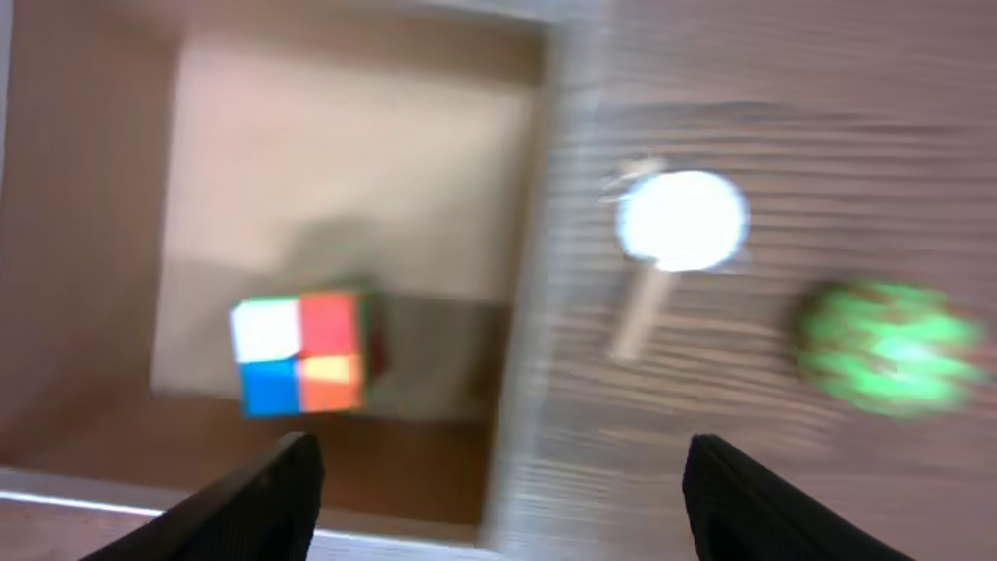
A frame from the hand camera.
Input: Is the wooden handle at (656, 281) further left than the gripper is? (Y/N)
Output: N
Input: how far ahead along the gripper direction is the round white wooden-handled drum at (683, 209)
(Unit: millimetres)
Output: 177 millimetres along the approach axis.
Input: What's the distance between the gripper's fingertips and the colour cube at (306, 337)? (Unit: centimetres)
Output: 14.5 centimetres.
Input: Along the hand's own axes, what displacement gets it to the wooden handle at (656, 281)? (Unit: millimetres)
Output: The fingertips will meet the wooden handle at (656, 281) after a gripper-frame move of 83 millimetres to the right, 38 millimetres down and 165 millimetres forward.
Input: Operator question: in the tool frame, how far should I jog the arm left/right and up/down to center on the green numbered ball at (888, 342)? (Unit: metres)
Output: You'd move 0.175 metres to the right and 0.047 metres down.
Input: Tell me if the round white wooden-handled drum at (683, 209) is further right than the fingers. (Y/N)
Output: Y
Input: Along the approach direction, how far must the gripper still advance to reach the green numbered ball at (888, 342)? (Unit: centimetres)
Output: Around 12.0 centimetres forward.
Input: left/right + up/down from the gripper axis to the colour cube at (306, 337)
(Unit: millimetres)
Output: Aligning the claw with the colour cube at (306, 337) in gripper coordinates takes 81 millimetres to the left and 41 millimetres down.
